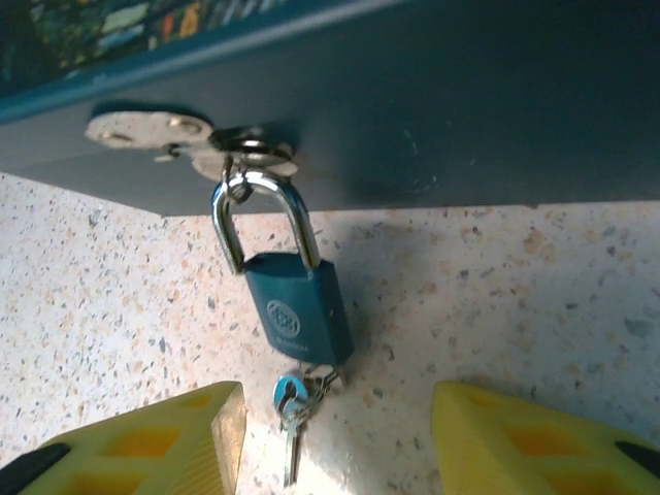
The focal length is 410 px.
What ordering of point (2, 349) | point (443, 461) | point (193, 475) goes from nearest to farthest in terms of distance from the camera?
1. point (193, 475)
2. point (443, 461)
3. point (2, 349)

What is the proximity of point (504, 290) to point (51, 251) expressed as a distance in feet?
0.649

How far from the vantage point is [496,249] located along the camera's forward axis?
3.74 inches

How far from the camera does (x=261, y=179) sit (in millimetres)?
76

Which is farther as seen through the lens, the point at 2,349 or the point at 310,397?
the point at 2,349

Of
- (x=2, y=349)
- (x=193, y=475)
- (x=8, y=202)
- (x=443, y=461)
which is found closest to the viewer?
(x=193, y=475)

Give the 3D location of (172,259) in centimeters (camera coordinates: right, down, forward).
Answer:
(-5.8, 0.3, 14.8)

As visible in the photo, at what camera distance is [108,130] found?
6.0 cm

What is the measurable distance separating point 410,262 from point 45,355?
6.68 inches

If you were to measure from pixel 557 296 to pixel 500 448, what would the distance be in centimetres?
4.0

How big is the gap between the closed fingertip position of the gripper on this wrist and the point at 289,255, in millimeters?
36

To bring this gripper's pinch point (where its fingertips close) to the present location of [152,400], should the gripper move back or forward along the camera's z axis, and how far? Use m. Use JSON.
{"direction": "forward", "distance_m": 0.048}

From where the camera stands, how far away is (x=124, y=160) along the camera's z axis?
82 mm

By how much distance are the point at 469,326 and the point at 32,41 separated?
0.323ft

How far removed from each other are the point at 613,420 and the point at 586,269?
0.030 m

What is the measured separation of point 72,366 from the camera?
0.166 meters

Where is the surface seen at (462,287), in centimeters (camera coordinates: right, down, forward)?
(3.2, 0.9, 9.7)

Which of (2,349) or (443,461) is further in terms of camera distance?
(2,349)

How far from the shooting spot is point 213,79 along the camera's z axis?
46 mm

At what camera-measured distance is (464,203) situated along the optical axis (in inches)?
3.78

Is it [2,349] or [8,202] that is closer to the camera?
[2,349]

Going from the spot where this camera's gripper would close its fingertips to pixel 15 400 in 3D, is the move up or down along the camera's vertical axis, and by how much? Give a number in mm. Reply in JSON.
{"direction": "down", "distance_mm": 33}

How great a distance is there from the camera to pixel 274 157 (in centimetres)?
7.0

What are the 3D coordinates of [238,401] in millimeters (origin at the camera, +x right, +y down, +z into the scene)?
(-21, 34, 90)

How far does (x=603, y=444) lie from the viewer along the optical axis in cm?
6.3

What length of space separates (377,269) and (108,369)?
0.116 metres

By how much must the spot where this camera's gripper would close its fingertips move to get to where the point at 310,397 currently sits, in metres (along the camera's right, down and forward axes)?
(-0.007, 0.005, 0.016)
